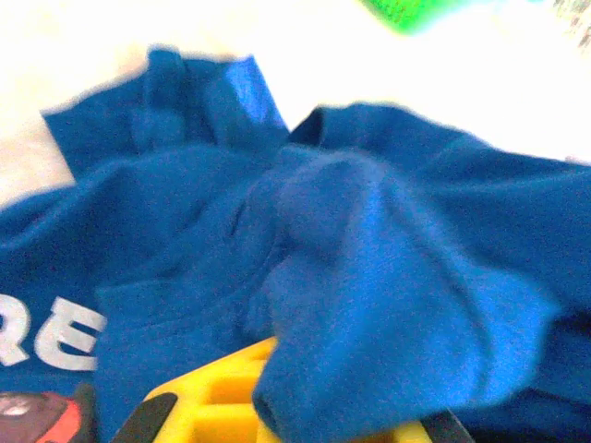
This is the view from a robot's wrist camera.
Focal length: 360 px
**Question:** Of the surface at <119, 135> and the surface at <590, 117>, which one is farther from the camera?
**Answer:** surface at <590, 117>

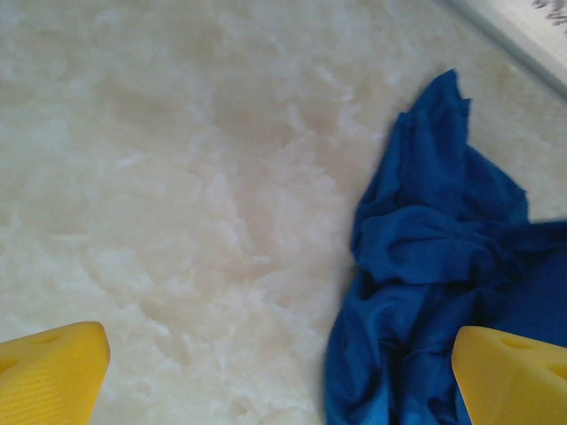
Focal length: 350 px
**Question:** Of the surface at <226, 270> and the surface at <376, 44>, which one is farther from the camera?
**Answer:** surface at <376, 44>

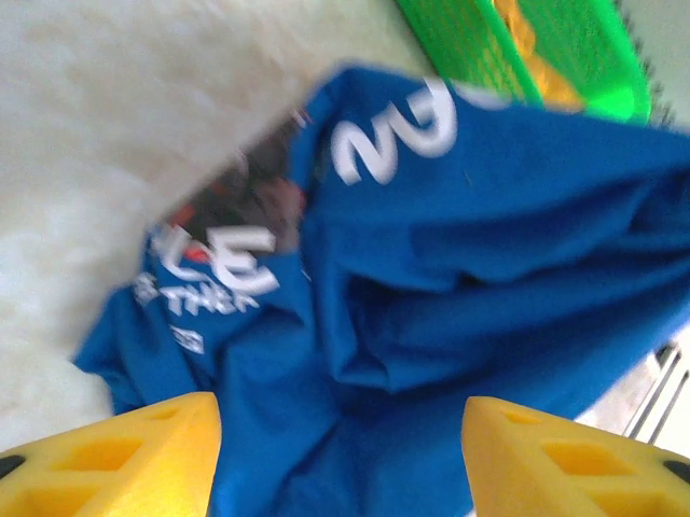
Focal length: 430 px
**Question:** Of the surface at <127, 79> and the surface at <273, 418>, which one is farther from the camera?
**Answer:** surface at <127, 79>

